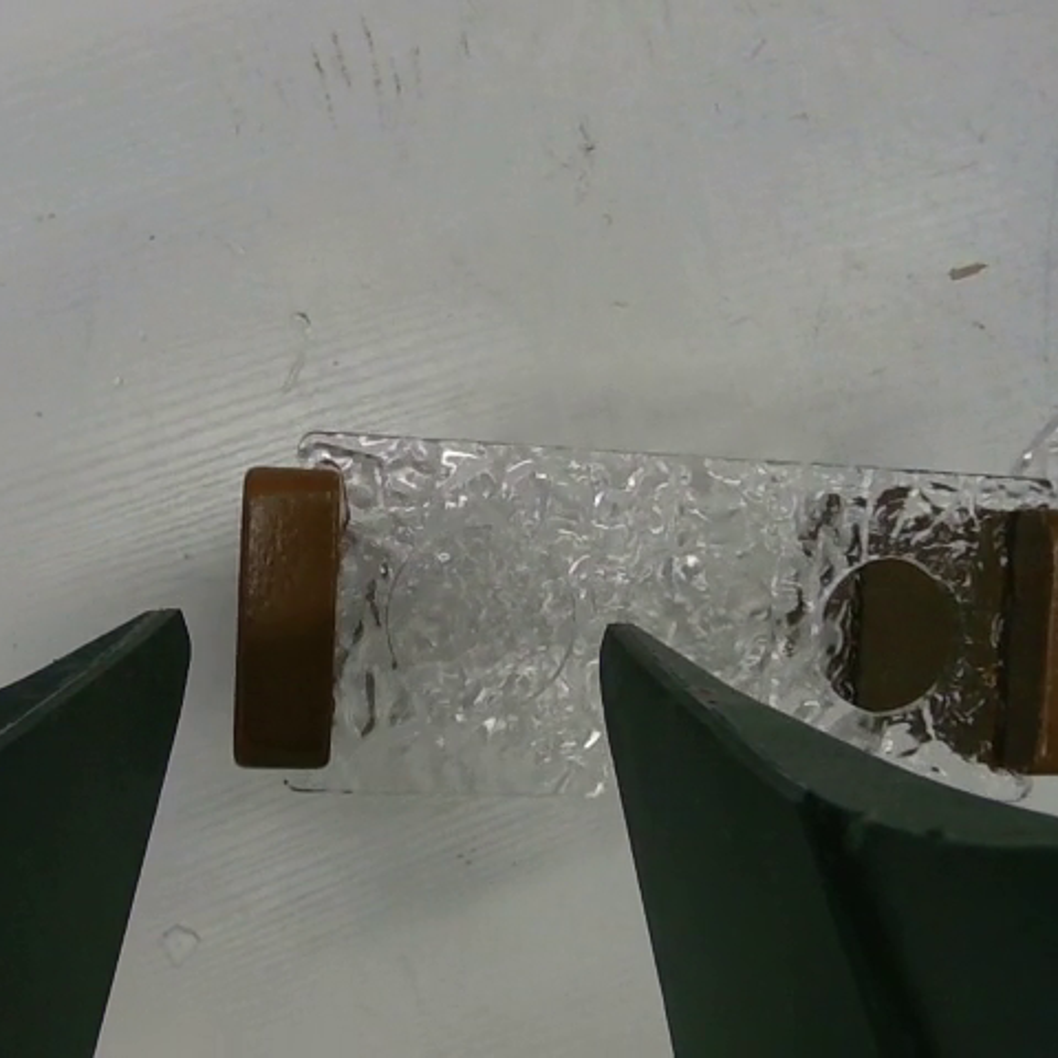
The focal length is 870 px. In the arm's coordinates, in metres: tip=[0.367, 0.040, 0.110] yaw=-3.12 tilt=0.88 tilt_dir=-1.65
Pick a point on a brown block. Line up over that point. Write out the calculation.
Brown block: at (294, 508)
Spot straight below the gripper: (380, 620)
Error right in the picture ≈ -0.016 m
Error up in the picture ≈ 0.023 m
Picture right, in the arm's axes = (cos(yaw), sin(yaw)) = (cos(-3.12), sin(-3.12)) = (-1.000, -0.022)
Picture up, in the arm's axes = (-sin(yaw), cos(yaw)) = (0.022, -1.000)
Move = error right × picture right + error up × picture up = -0.016 × (-1.000, -0.022) + 0.023 × (0.022, -1.000) = (0.017, -0.023) m
New position = tip + move = (0.367, 0.040) + (0.017, -0.023) = (0.384, 0.017) m
Distance to move = √(0.017² + (-0.023)²) = 0.029 m
Lined up already (within 0.02 m)? 0.029 ≥ 0.02, so no
